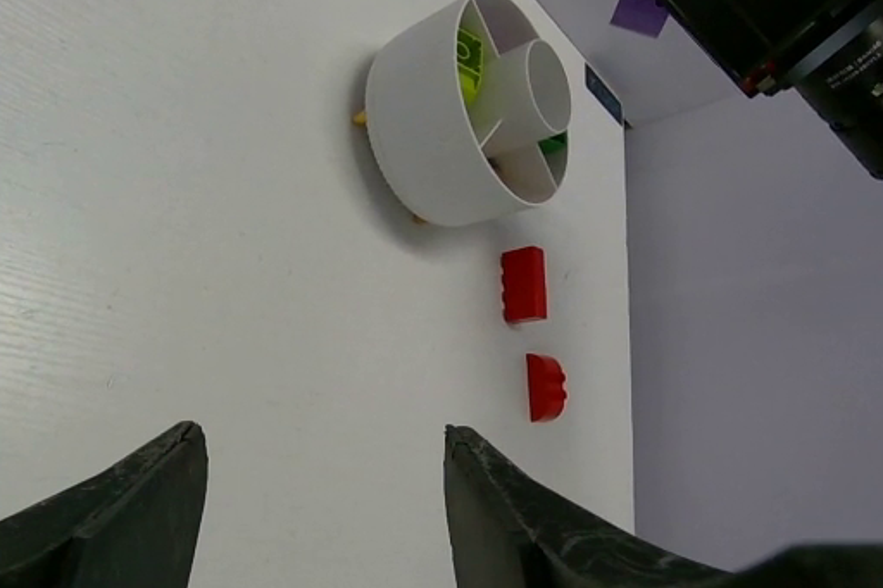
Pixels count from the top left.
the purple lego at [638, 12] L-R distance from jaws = 183 mm to the right
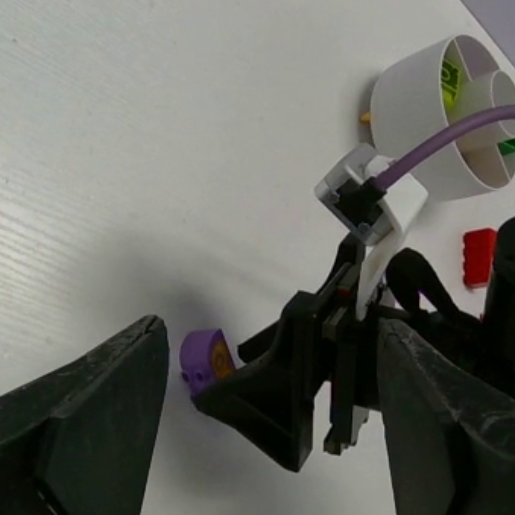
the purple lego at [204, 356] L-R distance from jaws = 52 mm to the left
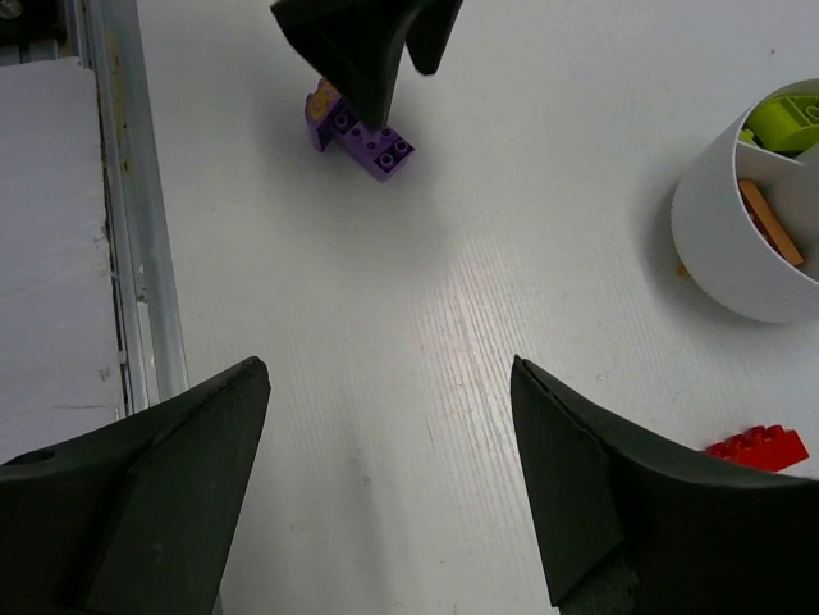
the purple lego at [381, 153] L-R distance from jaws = 16 mm to the left
